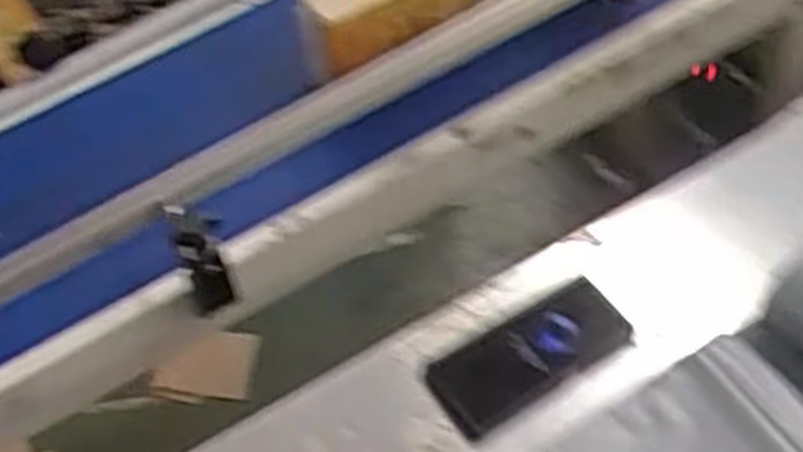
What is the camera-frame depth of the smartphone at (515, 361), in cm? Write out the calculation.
Edge pixels: (441, 411), (609, 302)
True size across the line of sight ≈ 15.8 cm
Apparent size = √((609 − 441)² + (411 − 302)²) = 200 px
Focal length ≈ 1020 px
Distance = focal length × true size ÷ apparent size = 1020 × 15.8 ÷ 200 = 80.6 cm
